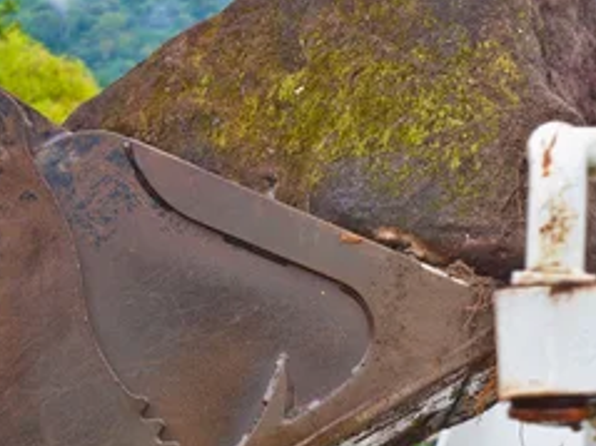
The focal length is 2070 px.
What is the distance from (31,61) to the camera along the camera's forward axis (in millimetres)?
17138

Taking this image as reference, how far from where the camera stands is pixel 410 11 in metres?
2.81

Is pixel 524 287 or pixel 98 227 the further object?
pixel 98 227

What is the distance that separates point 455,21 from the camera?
2.77 metres

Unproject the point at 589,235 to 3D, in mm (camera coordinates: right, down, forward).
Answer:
(375, 16, 2650)

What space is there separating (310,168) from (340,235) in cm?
17

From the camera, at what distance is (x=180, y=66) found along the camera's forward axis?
2.94 m

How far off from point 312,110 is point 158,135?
226mm

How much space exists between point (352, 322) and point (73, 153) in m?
0.43

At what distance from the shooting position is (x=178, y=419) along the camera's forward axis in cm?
257

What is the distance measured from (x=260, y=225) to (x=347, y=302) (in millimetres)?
151

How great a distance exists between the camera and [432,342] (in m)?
2.53

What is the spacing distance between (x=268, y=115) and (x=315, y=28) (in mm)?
156

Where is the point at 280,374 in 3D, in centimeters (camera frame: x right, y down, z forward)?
(-2, 19, 255)

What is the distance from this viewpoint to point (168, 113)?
9.47ft

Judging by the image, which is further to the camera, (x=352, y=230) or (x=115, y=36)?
(x=115, y=36)

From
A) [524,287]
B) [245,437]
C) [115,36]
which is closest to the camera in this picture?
[524,287]

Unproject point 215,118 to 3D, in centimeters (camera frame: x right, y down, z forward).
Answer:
(-11, -14, 286)

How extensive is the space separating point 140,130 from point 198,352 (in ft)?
1.45

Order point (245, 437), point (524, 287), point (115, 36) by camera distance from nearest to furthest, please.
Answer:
point (524, 287), point (245, 437), point (115, 36)

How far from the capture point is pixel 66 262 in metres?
2.60

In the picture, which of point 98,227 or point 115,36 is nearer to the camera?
point 98,227

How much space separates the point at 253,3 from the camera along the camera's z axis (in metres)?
2.96
